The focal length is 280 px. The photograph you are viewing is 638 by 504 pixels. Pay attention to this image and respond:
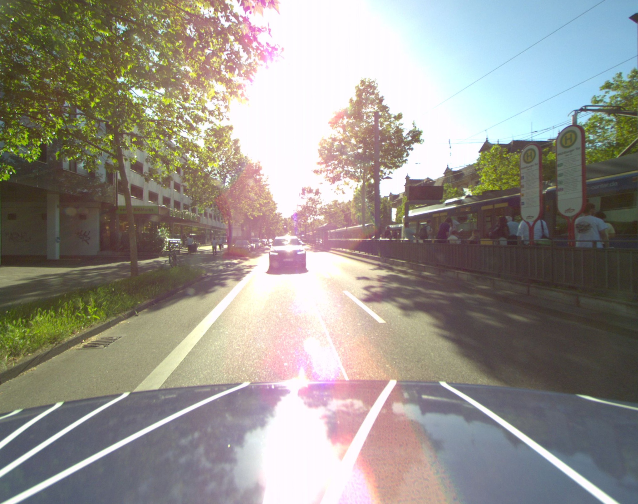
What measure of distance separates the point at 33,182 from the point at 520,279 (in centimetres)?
2126

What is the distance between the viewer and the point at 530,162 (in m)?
6.65

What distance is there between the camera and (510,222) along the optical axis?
983 cm

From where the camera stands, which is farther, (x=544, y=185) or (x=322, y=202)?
(x=322, y=202)

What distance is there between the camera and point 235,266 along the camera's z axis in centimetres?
1756

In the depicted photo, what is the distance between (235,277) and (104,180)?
51.6 ft

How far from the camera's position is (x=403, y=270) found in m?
12.6

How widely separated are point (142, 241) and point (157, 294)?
16.8 metres

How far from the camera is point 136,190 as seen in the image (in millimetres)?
31135

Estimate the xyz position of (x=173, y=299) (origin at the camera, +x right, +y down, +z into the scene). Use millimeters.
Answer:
(-4230, 1368, 7943)

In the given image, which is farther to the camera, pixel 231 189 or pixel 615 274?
pixel 231 189

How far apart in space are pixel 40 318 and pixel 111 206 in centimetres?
2069

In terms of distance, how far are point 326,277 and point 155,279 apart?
6338mm

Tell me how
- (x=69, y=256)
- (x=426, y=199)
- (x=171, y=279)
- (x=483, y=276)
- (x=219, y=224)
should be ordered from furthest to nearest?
(x=219, y=224) → (x=69, y=256) → (x=426, y=199) → (x=171, y=279) → (x=483, y=276)

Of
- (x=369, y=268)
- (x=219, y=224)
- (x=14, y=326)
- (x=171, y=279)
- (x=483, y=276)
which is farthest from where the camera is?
(x=219, y=224)

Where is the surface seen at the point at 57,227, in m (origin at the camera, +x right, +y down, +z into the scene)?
(-16.78, -1.55, 16.84)

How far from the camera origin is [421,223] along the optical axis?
22.8 meters

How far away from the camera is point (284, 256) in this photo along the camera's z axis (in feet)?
45.5

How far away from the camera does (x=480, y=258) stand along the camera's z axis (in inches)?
317

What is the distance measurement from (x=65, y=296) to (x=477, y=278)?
10920 millimetres

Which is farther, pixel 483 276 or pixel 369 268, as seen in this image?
pixel 369 268

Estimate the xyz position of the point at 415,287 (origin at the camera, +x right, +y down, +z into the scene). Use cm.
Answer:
(299, 109, 924)

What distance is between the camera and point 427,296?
26.6 ft
